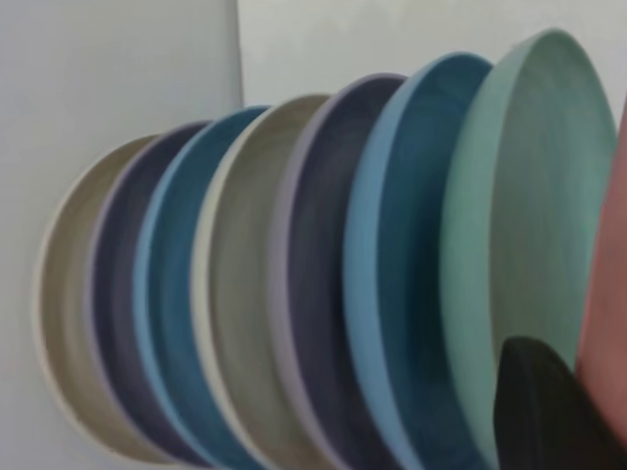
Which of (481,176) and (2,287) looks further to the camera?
(2,287)

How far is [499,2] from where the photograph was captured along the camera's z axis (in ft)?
1.285

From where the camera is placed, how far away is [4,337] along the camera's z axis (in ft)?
1.028

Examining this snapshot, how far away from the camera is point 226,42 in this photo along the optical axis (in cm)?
45.8

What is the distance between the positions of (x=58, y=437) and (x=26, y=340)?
0.056 m

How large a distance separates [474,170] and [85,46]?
25.0cm

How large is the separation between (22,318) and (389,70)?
269mm

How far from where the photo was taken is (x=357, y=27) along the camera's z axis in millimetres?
442

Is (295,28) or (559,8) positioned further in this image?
(295,28)

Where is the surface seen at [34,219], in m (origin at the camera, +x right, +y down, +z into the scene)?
(-0.139, -0.008, 0.326)

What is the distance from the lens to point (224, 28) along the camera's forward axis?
45.6 cm

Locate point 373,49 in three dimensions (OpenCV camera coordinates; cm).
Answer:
(4.1, -12.6, 43.6)

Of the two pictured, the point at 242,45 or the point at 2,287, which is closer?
the point at 2,287

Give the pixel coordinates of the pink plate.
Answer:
(624, 296)

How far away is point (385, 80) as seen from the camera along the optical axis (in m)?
0.256

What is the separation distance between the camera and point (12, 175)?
1.038 feet

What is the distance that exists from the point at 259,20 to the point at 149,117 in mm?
140

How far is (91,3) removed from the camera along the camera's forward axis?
358mm
